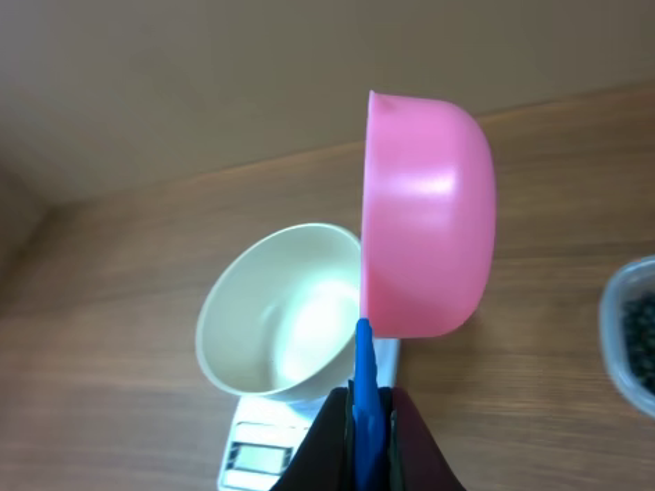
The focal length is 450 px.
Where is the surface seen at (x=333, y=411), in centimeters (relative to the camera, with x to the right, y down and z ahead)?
(0.1, 2.9, 8.0)

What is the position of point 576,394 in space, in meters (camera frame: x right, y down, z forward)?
(0.192, 0.115, 0.329)

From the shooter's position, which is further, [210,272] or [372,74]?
[210,272]

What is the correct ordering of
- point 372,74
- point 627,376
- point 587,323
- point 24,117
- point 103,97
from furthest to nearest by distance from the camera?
point 24,117
point 103,97
point 372,74
point 587,323
point 627,376

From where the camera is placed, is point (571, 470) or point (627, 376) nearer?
point (627, 376)

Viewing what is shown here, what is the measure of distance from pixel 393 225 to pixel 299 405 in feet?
1.12

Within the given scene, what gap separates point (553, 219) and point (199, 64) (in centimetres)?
49.3

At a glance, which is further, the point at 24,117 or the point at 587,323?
the point at 24,117

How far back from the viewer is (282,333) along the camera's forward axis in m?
0.45

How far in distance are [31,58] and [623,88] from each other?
31.61 inches

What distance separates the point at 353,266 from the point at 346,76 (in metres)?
0.28

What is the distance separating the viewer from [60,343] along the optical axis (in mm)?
691

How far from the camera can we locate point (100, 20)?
60.5 centimetres

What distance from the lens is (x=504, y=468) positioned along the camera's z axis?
1.064 ft

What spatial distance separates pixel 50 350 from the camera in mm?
689

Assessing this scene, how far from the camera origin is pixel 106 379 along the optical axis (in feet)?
1.95

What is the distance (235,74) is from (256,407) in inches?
17.02

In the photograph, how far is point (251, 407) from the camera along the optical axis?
435 millimetres

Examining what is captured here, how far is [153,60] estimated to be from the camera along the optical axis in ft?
2.09

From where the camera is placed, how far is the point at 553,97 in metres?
0.53

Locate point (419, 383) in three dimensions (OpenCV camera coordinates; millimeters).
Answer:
(83, 123, 395)

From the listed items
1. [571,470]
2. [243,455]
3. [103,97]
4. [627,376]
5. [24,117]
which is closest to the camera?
[627,376]

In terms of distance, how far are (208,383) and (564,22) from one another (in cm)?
54.9
